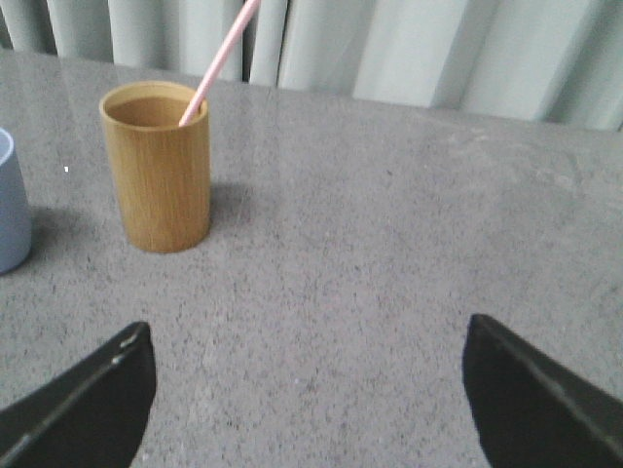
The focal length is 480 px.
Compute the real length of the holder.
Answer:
about 147 millimeters
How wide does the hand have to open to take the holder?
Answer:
about 76 millimeters
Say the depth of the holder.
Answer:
about 374 millimeters
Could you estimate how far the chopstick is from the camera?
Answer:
about 384 millimeters
